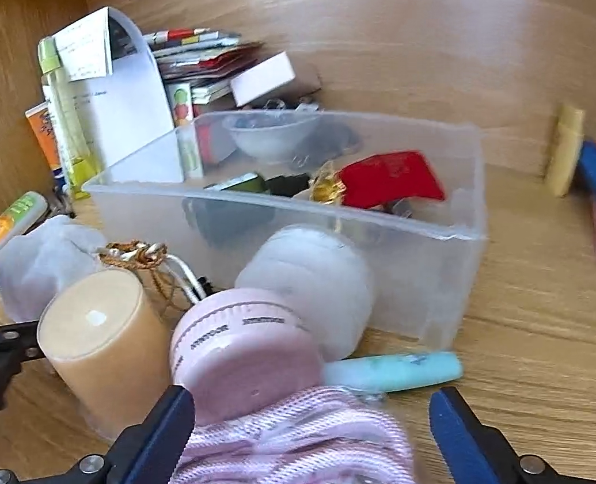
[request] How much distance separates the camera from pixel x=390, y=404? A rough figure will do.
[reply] roughly 15 centimetres
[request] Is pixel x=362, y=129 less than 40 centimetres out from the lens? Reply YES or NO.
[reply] YES
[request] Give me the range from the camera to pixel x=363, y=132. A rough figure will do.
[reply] roughly 28 centimetres
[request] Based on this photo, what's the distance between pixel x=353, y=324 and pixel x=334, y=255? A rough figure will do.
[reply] roughly 3 centimetres
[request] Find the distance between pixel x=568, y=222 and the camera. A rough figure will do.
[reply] roughly 27 centimetres
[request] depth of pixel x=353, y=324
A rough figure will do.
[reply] roughly 15 centimetres
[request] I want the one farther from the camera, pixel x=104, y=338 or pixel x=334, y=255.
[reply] pixel x=334, y=255
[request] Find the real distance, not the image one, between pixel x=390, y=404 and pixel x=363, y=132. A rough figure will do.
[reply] roughly 22 centimetres
